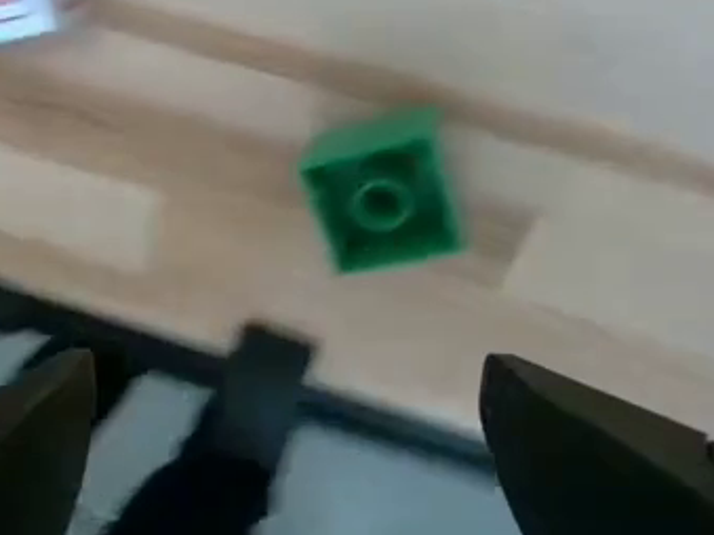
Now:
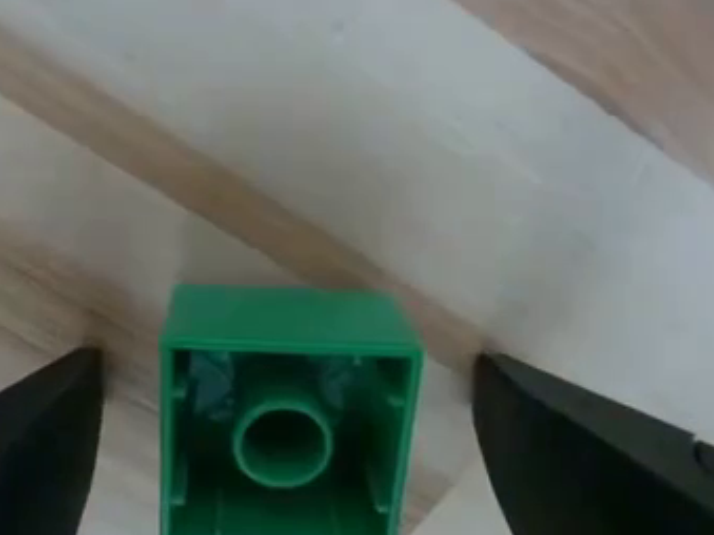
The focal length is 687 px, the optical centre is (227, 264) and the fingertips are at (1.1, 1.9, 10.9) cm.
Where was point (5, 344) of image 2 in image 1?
[242, 188]
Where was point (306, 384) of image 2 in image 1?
[391, 168]
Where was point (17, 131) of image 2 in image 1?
[222, 73]
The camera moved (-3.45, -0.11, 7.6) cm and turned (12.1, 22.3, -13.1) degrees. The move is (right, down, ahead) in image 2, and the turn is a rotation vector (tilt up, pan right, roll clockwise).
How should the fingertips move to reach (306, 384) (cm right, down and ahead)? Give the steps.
In image 1: (391, 168)
Lens distortion: small
Without the rotation = (391, 168) rotated by (-12.1, -22.3, 13.1) degrees = (121, 323)
Disparity in x = 121 − 306 = -185 px
Pixels from centre = 121 − 227 = -106 px
Depth = (focal length × move right − pixels from centre × move ahead) / disparity = (687 × (-3.45) − (-106) × 7.6) / (-185) = (-2370.15 − (-805.6)) / (-185) = -1564.55 / (-185) = 8.5 cm
Right of the camera = (x − centre x) × depth / focal length = (306 − 227) × 8.5 / 687 = 1.0 cm
Down from the camera = (y − centre y) × depth / focal length = (384 − 264) × 8.5 / 687 = 1.5 cm
From the fingertips = (right, down, depth) − fingertips = (1.0, 1.5, 8.5) − (1.1, 1.9, 10.9) = (-0.1, -0.4, -2.4) cm
Is that point where the fingertips would close? maybe
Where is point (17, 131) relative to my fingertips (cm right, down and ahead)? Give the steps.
In image 1: (222, 73)
Lens distortion: small
Without the rotation = (222, 73) rotated by (-12.1, -22.3, 13.1) degrees = (-24, 188)
Disparity in y = 188 − 131 = 57 px
Pixels from centre = 188 − 264 = -76 px
Depth = (focal length × move down − pixels from centre × move ahead) / disparity = (687 × (-0.11) − (-76) × 7.6) / 57 = (-75.57 − (-577.6)) / 57 = 502.03 / 57 = 8.8 cm
Right of the camera = (x − centre x) × depth / focal length = (17 − 227) × 8.8 / 687 = -2.7 cm
Down from the camera = (y − centre y) × depth / focal length = (131 − 264) × 8.8 / 687 = -1.7 cm
From the fingertips = (right, down, depth) − fingertips = (-2.7, -1.7, 8.8) − (1.1, 1.9, 10.9) = (-3.8, -3.6, -2.1) cm
Is that point where the fingertips would close? no
